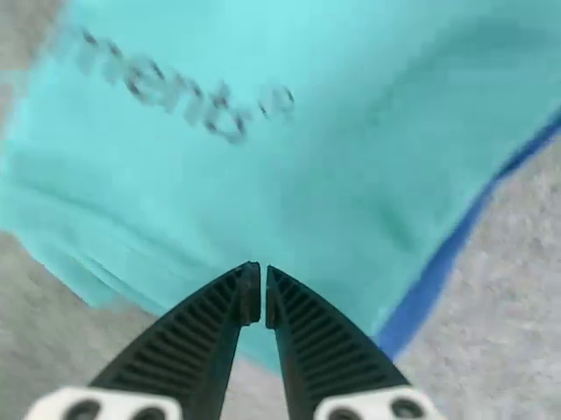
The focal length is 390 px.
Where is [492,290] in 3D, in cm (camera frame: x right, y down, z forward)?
(11.0, 4.4, 21.6)

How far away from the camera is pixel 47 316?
0.672ft

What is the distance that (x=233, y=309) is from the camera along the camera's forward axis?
0.361 feet

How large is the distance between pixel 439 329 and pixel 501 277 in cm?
4.4

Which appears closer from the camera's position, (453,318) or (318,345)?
(318,345)

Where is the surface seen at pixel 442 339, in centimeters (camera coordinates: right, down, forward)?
(8.7, 7.3, 22.6)

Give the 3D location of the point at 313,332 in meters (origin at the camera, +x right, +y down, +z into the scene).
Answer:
(0.006, 0.031, 0.099)

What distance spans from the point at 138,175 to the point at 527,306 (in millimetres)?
213

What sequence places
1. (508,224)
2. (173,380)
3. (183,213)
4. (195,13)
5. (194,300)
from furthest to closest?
(508,224)
(183,213)
(195,13)
(194,300)
(173,380)

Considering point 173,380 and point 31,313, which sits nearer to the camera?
point 173,380

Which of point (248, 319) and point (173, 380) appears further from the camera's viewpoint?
point (248, 319)

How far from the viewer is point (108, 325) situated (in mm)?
209

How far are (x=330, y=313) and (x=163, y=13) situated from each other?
107 millimetres

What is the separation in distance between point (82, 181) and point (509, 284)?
0.697 ft

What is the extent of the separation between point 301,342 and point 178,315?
0.106ft

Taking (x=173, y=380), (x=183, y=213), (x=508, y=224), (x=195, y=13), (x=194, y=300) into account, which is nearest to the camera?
(x=173, y=380)

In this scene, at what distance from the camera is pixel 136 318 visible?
0.21 meters

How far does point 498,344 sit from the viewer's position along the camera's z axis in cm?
22.9

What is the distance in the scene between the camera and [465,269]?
0.21m

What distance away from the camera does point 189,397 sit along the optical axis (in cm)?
7.9

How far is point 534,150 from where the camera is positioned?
0.19 m

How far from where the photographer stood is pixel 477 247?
206 mm

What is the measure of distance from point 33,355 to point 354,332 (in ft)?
0.65
